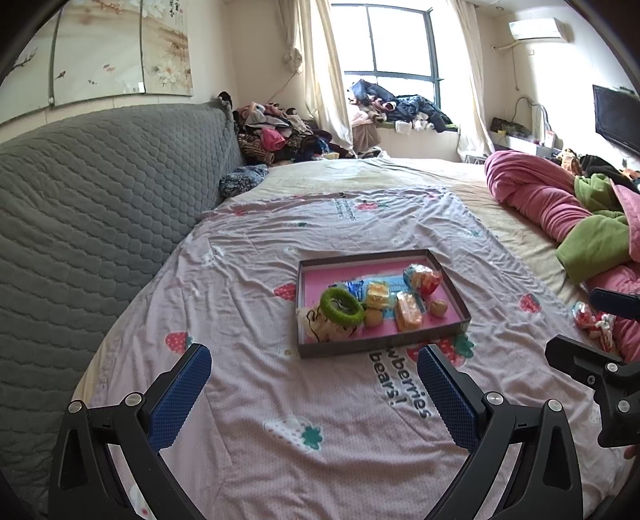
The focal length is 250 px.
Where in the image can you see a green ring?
[342,306]

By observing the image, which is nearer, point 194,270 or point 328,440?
point 328,440

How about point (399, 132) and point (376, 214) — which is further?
point (399, 132)

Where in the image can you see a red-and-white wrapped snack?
(592, 320)

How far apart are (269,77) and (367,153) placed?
134.7 centimetres

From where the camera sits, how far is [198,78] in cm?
128.2

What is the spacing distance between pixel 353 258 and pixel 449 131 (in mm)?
2863

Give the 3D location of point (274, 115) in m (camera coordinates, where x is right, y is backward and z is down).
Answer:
(-0.349, -1.732, -1.329)

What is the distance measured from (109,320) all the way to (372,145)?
8.994 feet

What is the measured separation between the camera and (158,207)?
2.334 feet

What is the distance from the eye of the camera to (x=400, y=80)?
2.430 m

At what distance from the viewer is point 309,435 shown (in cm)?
27.1

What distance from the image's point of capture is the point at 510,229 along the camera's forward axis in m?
0.631

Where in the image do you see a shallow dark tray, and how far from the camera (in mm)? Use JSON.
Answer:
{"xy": [456, 299], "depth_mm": 413}

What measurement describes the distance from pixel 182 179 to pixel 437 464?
1.148 m

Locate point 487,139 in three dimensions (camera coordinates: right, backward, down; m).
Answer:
(1.905, -1.950, -1.497)

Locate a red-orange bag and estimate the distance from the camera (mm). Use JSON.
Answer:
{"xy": [422, 278], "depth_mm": 432}

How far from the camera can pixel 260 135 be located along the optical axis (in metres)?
1.607

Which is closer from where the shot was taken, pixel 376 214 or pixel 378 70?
pixel 376 214

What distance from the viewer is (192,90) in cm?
119.7

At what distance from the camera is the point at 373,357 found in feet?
1.210

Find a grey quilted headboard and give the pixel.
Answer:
[100, 208]
